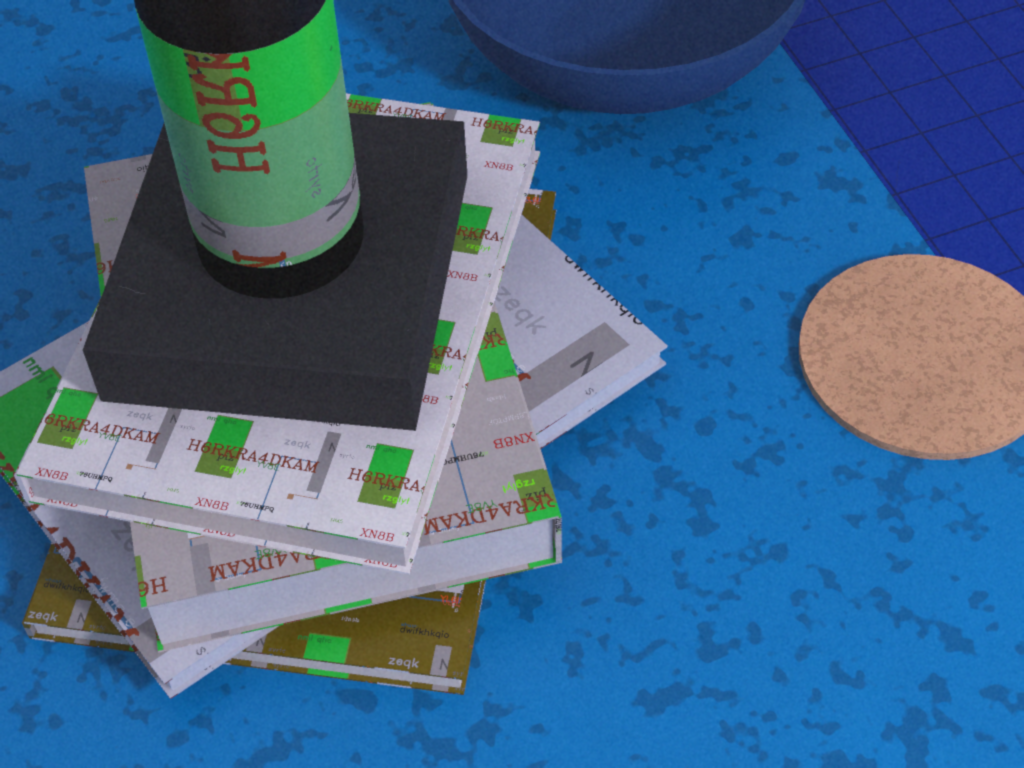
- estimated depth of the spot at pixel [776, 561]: 0.597 metres
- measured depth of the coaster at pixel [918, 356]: 0.644 metres
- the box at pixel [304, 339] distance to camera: 0.538 metres
